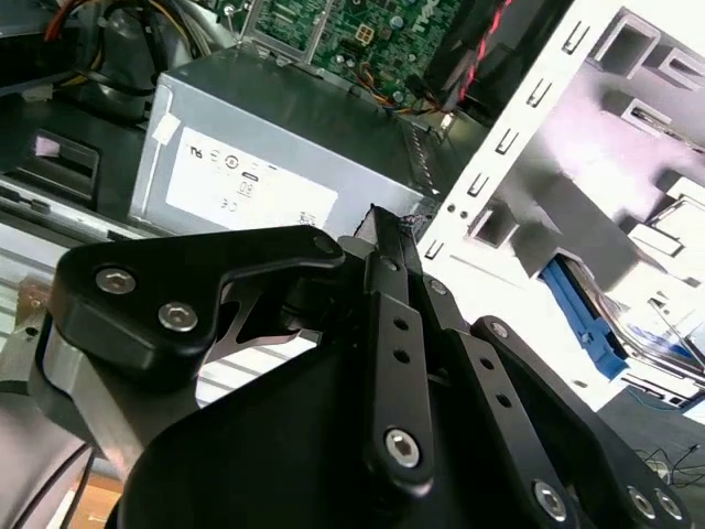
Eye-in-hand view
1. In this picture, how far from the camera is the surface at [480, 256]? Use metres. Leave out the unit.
0.411
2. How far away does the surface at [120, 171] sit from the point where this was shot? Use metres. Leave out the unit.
0.289
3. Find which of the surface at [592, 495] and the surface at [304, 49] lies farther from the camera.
surface at [304, 49]
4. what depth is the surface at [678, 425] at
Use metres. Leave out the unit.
1.738
